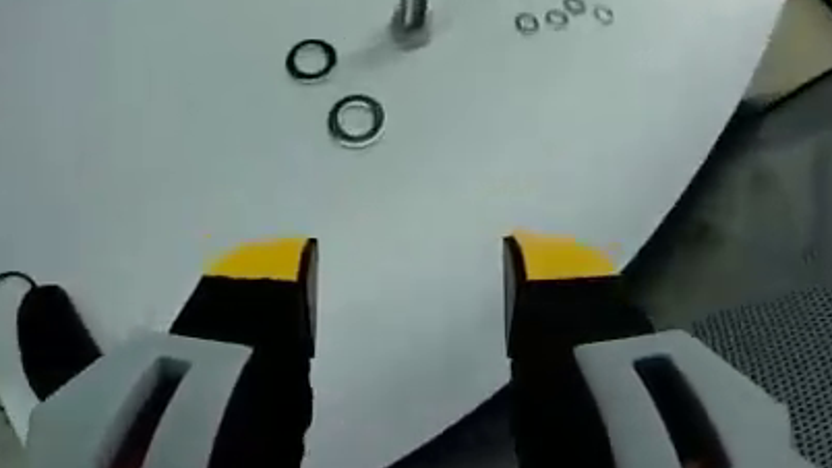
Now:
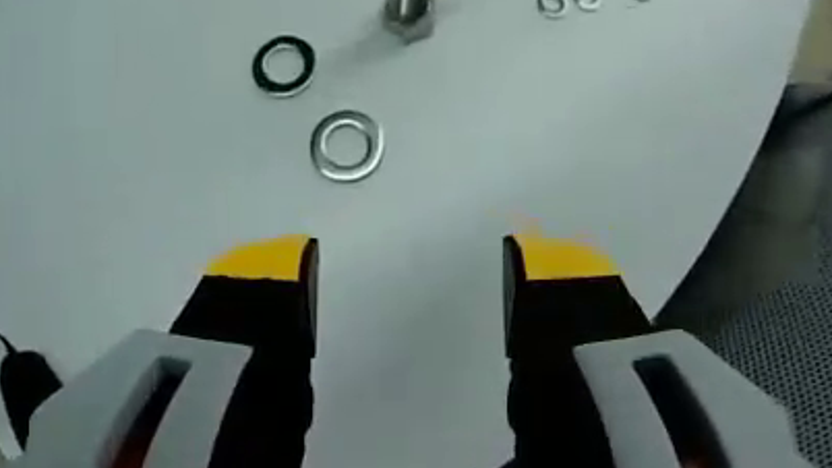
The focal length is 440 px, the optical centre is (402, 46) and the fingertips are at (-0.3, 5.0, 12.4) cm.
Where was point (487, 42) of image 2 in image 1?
[473, 50]
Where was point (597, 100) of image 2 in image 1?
[562, 99]
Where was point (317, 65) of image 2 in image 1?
[338, 61]
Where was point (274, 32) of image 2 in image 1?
[303, 36]
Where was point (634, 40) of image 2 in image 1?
[599, 57]
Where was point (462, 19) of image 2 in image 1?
[454, 33]
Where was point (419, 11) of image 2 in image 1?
[418, 21]
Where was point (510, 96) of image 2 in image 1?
[489, 92]
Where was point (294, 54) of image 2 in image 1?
[319, 53]
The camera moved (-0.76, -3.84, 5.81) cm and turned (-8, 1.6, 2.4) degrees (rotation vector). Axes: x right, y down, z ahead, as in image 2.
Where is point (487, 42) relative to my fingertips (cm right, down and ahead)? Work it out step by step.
In image 1: (473, 50)
Lens distortion: small
Without the rotation = (473, 50) rotated by (8, -1.6, -2.4) degrees = (460, -14)
Shift in y = -14 - 42 = -56 px
Pixels from centre = -14 - 46 = -60 px
Depth = (focal length × move down - pixels from centre × move ahead) / shift = (440 × (-3.84) - (-60) × 5.81) / (-56) = (-1689.6 - (-348.6)) / (-56) = -1341 / (-56) = 23.9 cm
Right of the camera = (x - centre x) × depth / focal length = (487 - 402) × 23.9 / 440 = 4.6 cm
Down from the camera = (y - centre y) × depth / focal length = (42 - 46) × 23.9 / 440 = -0.2 cm
Offset = (right, down, depth) - fingertips = (4.6, -0.2, 23.9) - (-0.3, 5.0, 12.4) = (4.9, -5.2, 11.5) cm
Between the fingers? no
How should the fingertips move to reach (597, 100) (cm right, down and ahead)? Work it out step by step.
In image 1: (562, 99)
Lens distortion: small
Without the rotation = (562, 99) rotated by (8, -1.6, -2.4) degrees = (548, 31)
Shift in y = 31 - 100 = -69 px
Pixels from centre = 31 - 46 = -15 px
Depth = (focal length × move down - pixels from centre × move ahead) / shift = (440 × (-3.84) - (-15) × 5.81) / (-69) = (-1689.6 - (-87.15)) / (-69) = -1602.45 / (-69) = 23.2 cm
Right of the camera ≈ 11.1 cm
Down from the camera ≈ 3.1 cm
Offset = (right, down, depth) - fingertips = (11.1, 3.1, 23.2) - (-0.3, 5.0, 12.4) = (11.4, -1.9, 10.8) cm
Between the fingers? no
